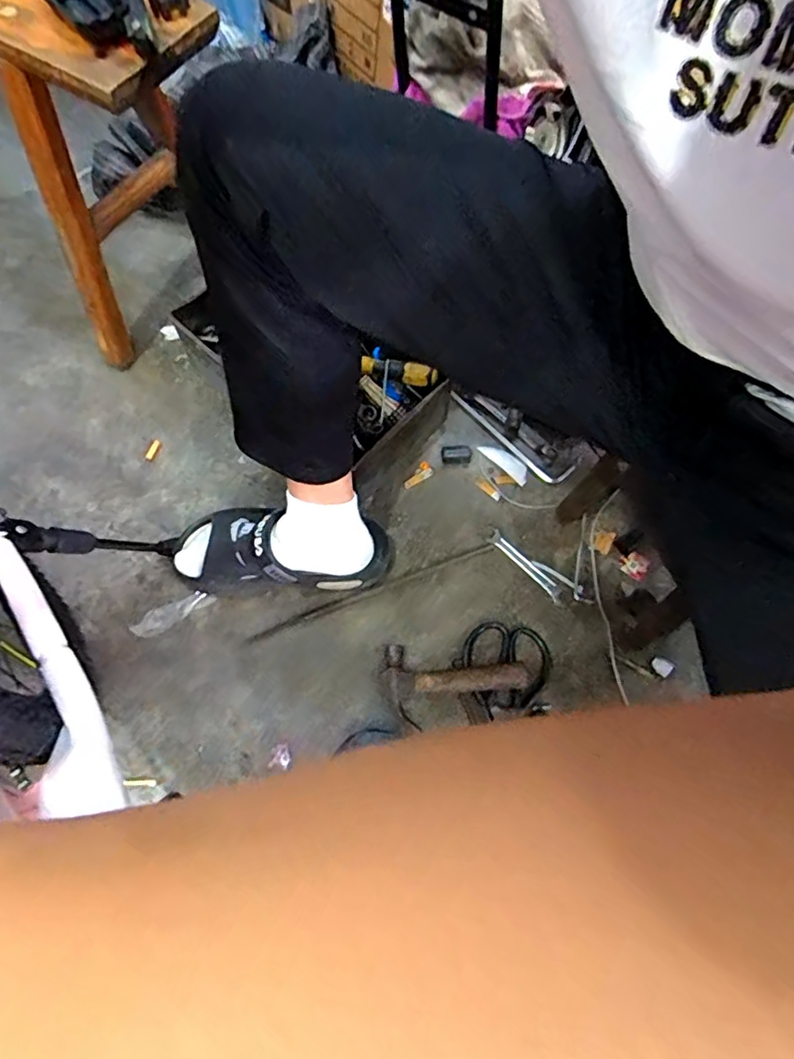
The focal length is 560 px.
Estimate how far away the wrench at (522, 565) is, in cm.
76.3
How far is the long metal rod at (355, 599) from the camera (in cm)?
74.5
